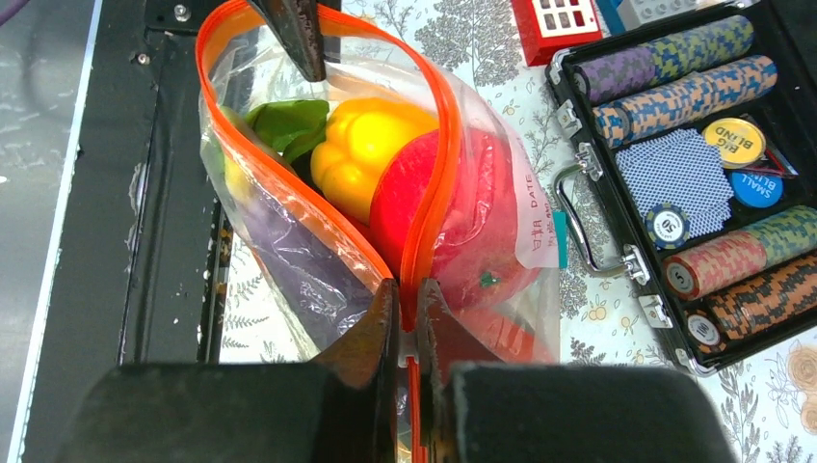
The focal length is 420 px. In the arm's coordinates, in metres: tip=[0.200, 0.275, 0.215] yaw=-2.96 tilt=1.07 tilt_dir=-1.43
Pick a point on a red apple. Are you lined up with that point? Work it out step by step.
Red apple: at (478, 270)
Spot straight below the gripper: (393, 305)
Error right in the picture ≈ 0.022 m
Error up in the picture ≈ 0.005 m
Picture right, in the arm's axes = (cos(yaw), sin(yaw)) = (cos(-2.96), sin(-2.96)) = (-0.984, -0.181)
Picture up, in the arm's axes = (-sin(yaw), cos(yaw)) = (0.181, -0.984)
Move = error right × picture right + error up × picture up = 0.022 × (-0.984, -0.181) + 0.005 × (0.181, -0.984) = (-0.021, -0.009) m
Goal = tip + move = (0.200, 0.275) + (-0.021, -0.009) = (0.179, 0.266) m
Length of the move = √((-0.021)² + (-0.009)²) = 0.023 m
Lined up (within 0.02 m)? 0.023 ≥ 0.02, so no
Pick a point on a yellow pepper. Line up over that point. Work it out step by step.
Yellow pepper: at (373, 124)
Spot straight below the gripper: (393, 305)
Error right in the picture ≈ -0.014 m
Error up in the picture ≈ 0.071 m
Picture right, in the arm's axes = (cos(yaw), sin(yaw)) = (cos(-2.96), sin(-2.96)) = (-0.984, -0.181)
Picture up, in the arm's axes = (-sin(yaw), cos(yaw)) = (0.181, -0.984)
Move = error right × picture right + error up × picture up = -0.014 × (-0.984, -0.181) + 0.071 × (0.181, -0.984) = (0.027, -0.067) m
Goal = tip + move = (0.200, 0.275) + (0.027, -0.067) = (0.227, 0.208) m
Length of the move = √(0.027² + (-0.067)²) = 0.072 m
Lined up already (within 0.02 m)? 0.072 ≥ 0.02, so no
